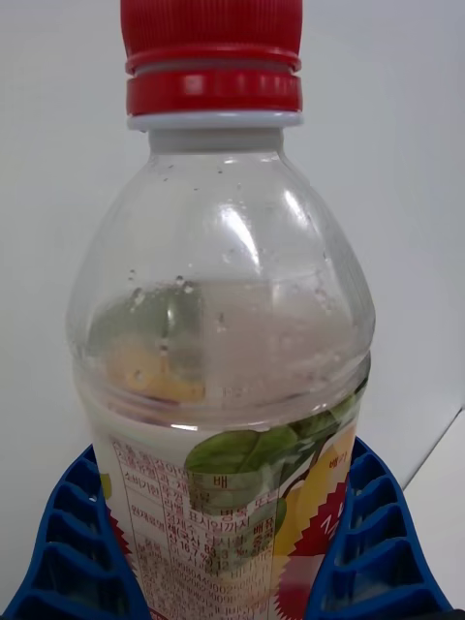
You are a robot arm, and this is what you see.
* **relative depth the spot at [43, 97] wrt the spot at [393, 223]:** -14 centimeters
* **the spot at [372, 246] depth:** 31 centimeters
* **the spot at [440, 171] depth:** 35 centimeters
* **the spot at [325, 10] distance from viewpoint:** 22 centimeters
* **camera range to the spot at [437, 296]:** 42 centimeters
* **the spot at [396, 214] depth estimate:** 33 centimeters
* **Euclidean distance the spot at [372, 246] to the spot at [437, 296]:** 16 centimeters
